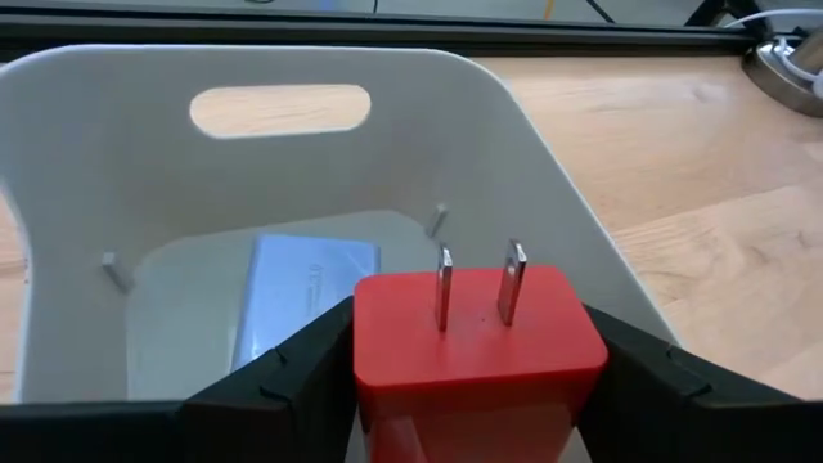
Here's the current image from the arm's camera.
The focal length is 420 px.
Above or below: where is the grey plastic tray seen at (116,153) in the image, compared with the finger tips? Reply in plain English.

The grey plastic tray seen at (116,153) appears above the finger tips in the image.

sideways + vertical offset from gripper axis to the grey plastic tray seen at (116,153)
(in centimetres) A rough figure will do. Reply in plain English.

Shift 10cm to the left and 4cm up.

